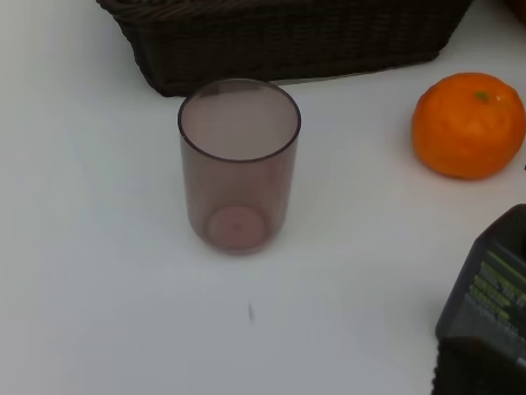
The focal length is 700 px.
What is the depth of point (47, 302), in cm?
43.9
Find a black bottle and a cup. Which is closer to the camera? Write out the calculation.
Black bottle: at (501, 303), depth ~ 34.7 cm
Cup: at (239, 124), depth ~ 42.8 cm
Comparison: 34.7 < 42.8
Closer to the camera: black bottle
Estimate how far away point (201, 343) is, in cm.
41.7
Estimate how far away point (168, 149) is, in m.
0.520
